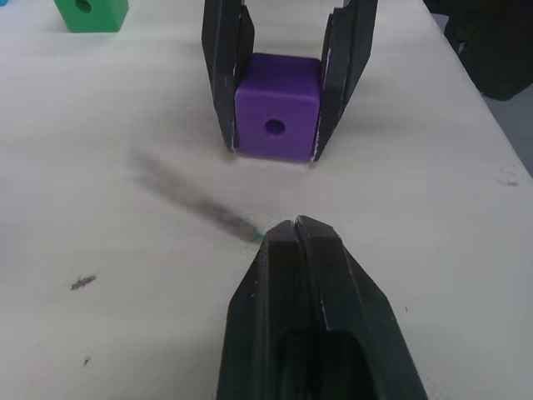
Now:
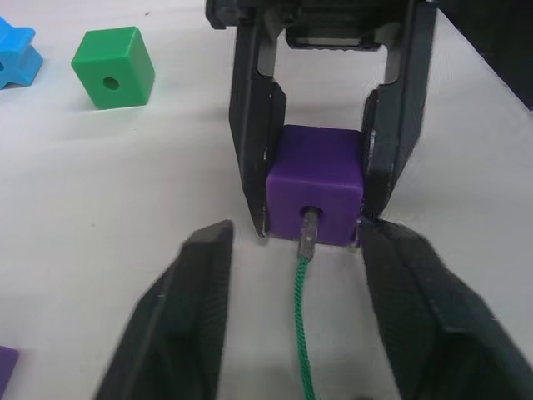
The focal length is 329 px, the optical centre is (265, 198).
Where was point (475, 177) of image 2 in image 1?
[420, 116]
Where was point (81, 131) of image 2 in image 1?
[52, 51]
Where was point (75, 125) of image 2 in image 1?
[46, 45]
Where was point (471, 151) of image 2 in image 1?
[421, 94]
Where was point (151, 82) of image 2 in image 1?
[125, 11]
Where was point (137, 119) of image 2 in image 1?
[110, 45]
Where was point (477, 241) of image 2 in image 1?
[412, 166]
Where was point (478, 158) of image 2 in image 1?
[426, 101]
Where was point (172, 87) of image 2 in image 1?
[147, 18]
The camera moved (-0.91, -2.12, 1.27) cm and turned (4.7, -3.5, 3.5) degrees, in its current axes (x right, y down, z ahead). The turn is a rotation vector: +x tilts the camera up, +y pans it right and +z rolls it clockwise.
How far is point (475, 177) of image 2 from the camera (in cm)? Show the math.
Same point in image 1: (420, 116)
Lens distortion: small
Without the rotation = (420, 116) rotated by (-4.7, 3.5, -3.5) degrees = (438, 132)
Shift in y = 132 − 177 = -45 px
Pixels from centre = 132 − 198 = -66 px
Depth = (focal length × move down − pixels from centre × move ahead) / shift = (329 × (-2.12) − (-66) × 1.27) / (-45) = (-697.48 − (-83.82)) / (-45) = -613.66 / (-45) = 13.6 cm
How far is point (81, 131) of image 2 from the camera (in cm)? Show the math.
Same point in image 1: (52, 51)
Lens distortion: small
Without the rotation = (52, 51) rotated by (-4.7, 3.5, -3.5) degrees = (78, 99)
Shift in y = 99 − 131 = -32 px
Pixels from centre = 99 − 198 = -99 px
Depth = (focal length × move down − pixels from centre × move ahead) / shift = (329 × (-2.12) − (-99) × 1.27) / (-32) = (-697.48 − (-125.73)) / (-32) = -571.75 / (-32) = 17.9 cm
